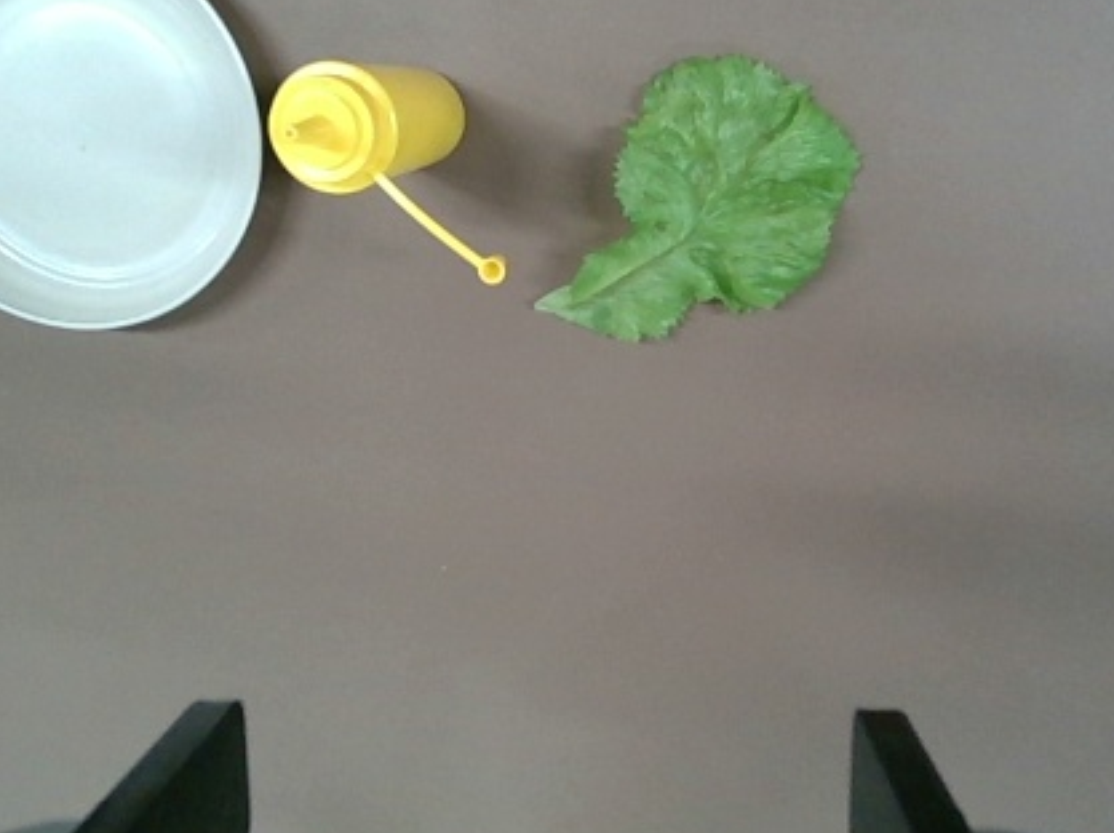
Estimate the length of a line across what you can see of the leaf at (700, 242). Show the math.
Real size ≈ 14.2 cm
Edge pixels: (652, 337), (785, 78)
Size in pixels = √((785 − 652)² + (337 − 78)²) = 291 px
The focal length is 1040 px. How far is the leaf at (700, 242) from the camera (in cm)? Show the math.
Depth = focal length × real size ÷ size in pixels = 1040 × 14.2 ÷ 291 = 50.7 cm
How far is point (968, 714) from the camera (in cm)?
58.9
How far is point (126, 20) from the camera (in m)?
0.50
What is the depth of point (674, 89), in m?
0.50
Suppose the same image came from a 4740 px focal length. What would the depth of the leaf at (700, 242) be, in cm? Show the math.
Depth = focal length × real size ÷ size in pixels = 4740 × 14.2 ÷ 291 = 231.3 cm
